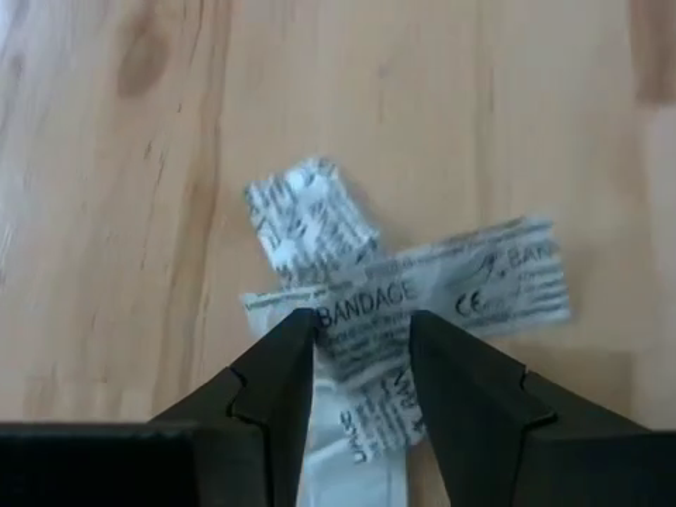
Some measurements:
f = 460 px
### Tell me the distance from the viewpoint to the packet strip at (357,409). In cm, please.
10.9 cm

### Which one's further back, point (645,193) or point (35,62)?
Point (35,62)

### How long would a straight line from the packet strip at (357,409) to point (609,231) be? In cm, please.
8.2 cm

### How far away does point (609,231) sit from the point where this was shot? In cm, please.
12.4 cm

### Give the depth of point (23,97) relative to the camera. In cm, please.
15.2 cm

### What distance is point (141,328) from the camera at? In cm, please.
12.8 cm

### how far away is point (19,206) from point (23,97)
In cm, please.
4.0 cm

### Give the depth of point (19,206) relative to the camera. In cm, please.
14.2 cm

